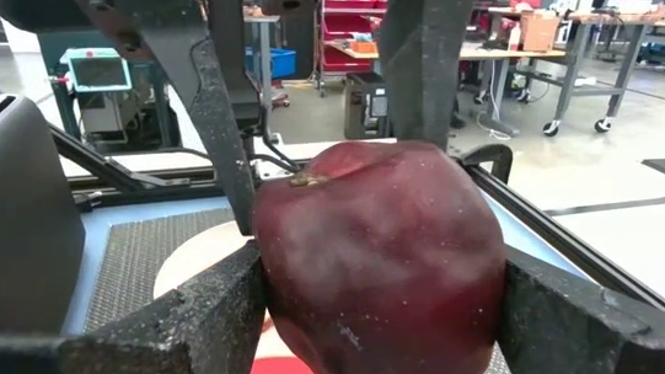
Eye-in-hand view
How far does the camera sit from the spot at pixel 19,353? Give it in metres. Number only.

0.03

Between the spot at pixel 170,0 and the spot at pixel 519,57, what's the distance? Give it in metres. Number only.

3.26

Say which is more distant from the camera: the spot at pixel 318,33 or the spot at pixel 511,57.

spot at pixel 318,33

